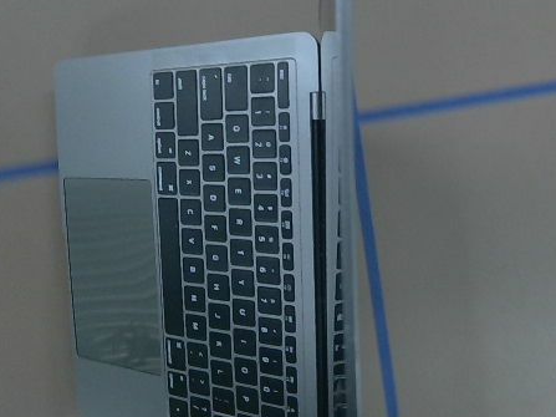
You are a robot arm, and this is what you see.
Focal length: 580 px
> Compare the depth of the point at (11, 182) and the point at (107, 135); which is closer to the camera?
the point at (107, 135)
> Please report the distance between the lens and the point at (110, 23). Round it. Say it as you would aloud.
forty-three centimetres
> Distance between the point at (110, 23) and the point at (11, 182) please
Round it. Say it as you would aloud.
fourteen centimetres
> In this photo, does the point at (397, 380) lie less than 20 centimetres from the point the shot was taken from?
no
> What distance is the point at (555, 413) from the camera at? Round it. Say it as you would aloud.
forty-nine centimetres
